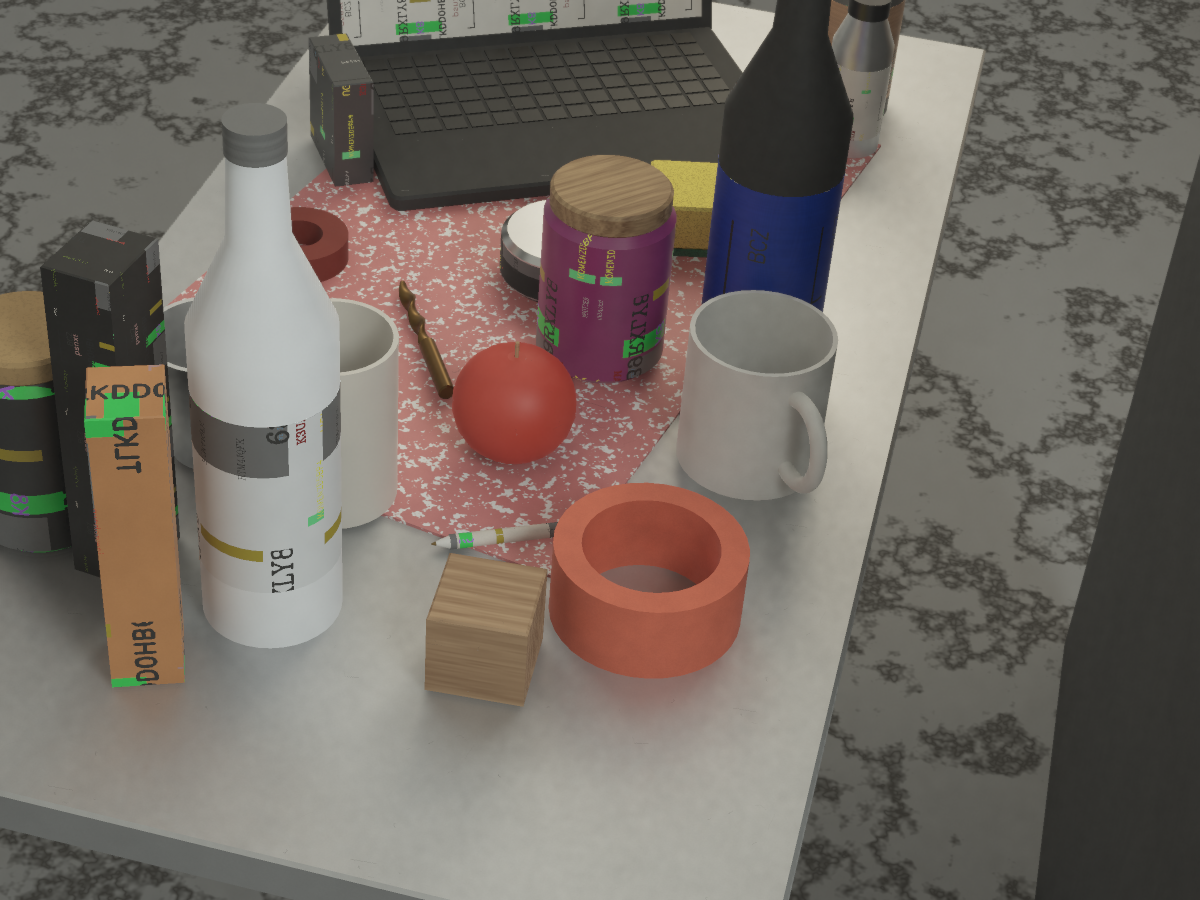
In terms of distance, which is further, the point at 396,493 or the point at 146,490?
the point at 396,493

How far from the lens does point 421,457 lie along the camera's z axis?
1.28 meters

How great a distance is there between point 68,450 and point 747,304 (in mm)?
409

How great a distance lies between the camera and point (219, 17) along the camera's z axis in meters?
3.00

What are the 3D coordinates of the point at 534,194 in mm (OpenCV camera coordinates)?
(-46, -180, 1514)

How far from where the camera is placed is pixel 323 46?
150.3 centimetres

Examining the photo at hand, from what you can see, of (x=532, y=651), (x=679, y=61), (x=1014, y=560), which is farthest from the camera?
(x=1014, y=560)

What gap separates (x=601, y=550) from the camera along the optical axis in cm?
120.2

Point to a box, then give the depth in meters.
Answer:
(341,109), 1.473 meters

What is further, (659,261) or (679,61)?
(679,61)

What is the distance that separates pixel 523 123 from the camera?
1.57 m

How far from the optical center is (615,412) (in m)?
1.33

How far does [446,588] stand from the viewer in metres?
1.12

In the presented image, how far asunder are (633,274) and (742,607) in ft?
0.76

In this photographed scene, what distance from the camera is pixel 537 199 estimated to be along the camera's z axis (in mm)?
1516

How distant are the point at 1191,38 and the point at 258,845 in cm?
247.8

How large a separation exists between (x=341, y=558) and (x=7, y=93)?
183.6 centimetres

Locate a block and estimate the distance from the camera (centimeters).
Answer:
(485, 629), 109.7 centimeters

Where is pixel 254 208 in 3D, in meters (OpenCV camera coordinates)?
(-0.161, -0.113, 1.005)
